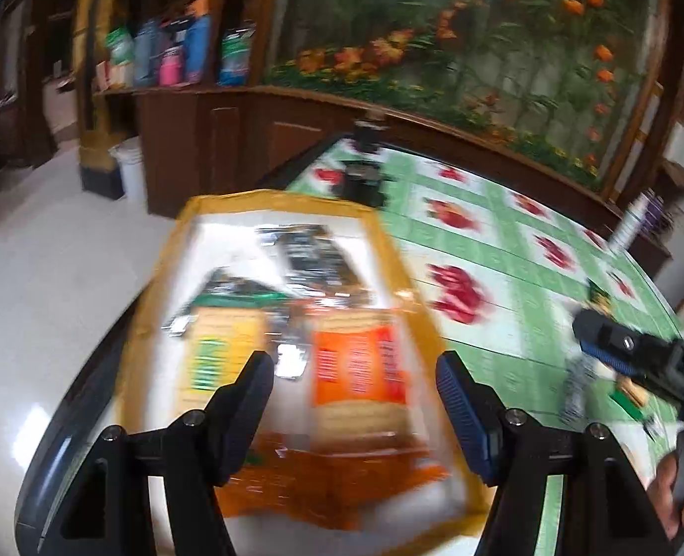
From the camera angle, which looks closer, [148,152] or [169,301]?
[169,301]

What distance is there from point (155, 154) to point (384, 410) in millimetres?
1666

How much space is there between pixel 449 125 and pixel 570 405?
127.6 centimetres

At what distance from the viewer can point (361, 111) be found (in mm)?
1163

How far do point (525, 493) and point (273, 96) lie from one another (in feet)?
4.801

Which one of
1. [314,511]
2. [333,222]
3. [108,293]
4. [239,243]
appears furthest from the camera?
[108,293]

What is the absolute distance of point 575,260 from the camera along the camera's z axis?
44.4 centimetres

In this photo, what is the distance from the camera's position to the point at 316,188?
0.412 metres

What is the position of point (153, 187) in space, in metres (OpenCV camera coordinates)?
(-1.058, -0.496, 1.421)

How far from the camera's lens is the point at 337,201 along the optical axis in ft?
0.994

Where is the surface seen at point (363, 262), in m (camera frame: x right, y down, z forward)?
(0.022, -0.016, 0.305)

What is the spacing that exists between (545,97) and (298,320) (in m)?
1.508

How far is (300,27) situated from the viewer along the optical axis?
1.024 metres

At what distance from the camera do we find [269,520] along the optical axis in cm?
12.6

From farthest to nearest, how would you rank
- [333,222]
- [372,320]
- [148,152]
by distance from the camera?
[148,152], [333,222], [372,320]

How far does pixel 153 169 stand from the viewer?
4.418 feet

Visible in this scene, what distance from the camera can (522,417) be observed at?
6.8 cm

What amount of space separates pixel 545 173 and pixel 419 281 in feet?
4.180

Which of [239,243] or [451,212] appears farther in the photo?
[451,212]

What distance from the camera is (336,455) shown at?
0.146 meters

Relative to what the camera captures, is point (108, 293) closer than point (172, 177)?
Yes

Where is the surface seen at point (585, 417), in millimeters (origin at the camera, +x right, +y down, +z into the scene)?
(235, 139, 204)

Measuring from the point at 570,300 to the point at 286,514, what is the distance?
1.401ft
